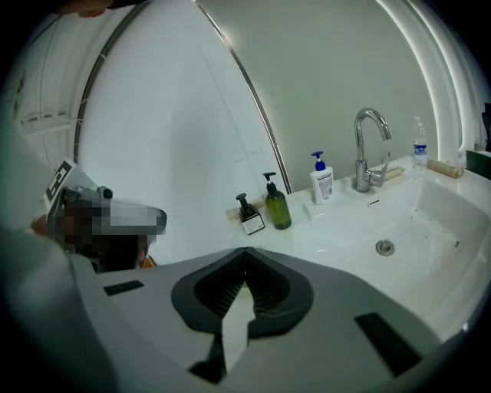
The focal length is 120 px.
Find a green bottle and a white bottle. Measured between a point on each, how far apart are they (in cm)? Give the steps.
Green bottle: pixel (277, 203), depth ≈ 31.9 cm
White bottle: pixel (321, 180), depth ≈ 31.0 cm
Difference in the image plane ≈ 15.4 cm
Depth difference = 31.9 - 31.0 = 0.9 cm
Total distance = √(difference in the image plane² + depth difference²) = √(15.4² + 0.9²) = 15.4 cm
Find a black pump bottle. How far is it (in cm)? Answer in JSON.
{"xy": [249, 215], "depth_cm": 37.1}
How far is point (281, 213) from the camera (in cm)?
32.6
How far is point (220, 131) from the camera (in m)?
0.390
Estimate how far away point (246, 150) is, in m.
0.398
